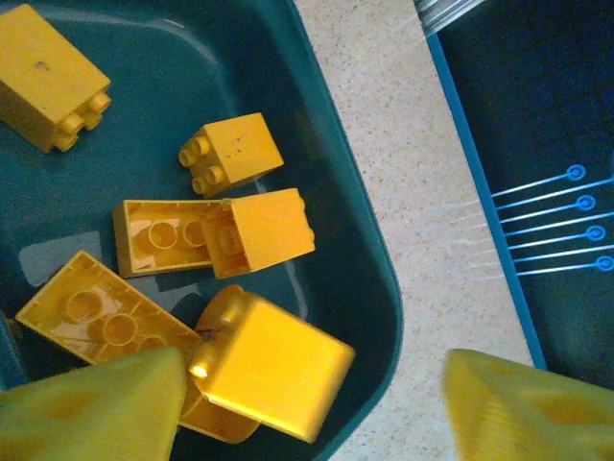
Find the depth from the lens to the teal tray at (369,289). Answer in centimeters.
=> About 20.9 cm from the camera.
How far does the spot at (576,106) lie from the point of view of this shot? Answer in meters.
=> I'd estimate 0.414 m.
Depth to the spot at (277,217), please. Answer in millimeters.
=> That's 169 mm.
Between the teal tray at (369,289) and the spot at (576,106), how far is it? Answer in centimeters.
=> That's roughly 37.7 cm.
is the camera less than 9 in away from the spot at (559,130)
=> no
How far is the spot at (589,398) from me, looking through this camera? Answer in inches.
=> I'd estimate 2.6 in.
